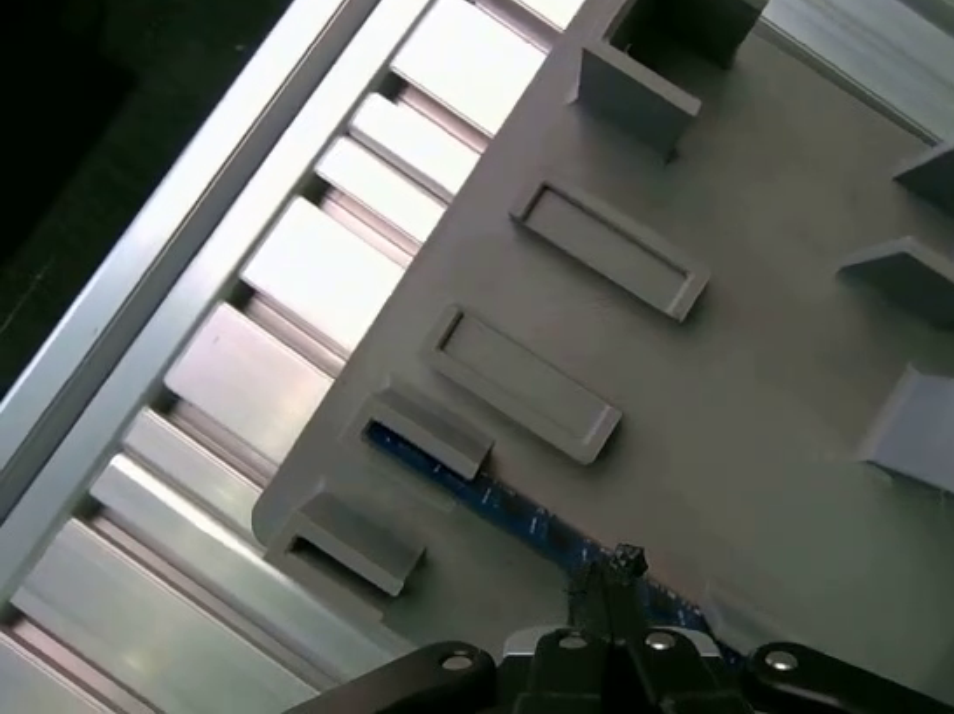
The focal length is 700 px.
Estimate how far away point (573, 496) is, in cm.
20.3
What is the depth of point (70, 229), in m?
1.009
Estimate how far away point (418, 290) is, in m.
0.205
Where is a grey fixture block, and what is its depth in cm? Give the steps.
Position in the image: (635, 259)
Edge pixels: (527, 191), (696, 296)
Apparent size = sqrt((696 - 527)^2 + (296 - 191)^2) = 199 px
Actual size: about 5.5 cm
Distance from the camera = focal length * actual size / apparent size = 700 * 5.5 / 199 = 19.3 cm
